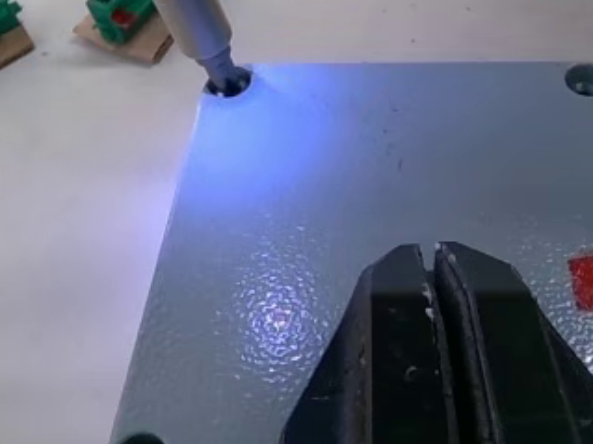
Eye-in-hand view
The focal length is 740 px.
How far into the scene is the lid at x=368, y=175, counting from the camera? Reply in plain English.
I'd say 0.120 m.

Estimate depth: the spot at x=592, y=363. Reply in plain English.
That's 0.096 m.

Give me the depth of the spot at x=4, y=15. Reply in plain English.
Maybe 0.228 m.

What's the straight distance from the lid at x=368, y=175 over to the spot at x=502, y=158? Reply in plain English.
Approximately 0.022 m.

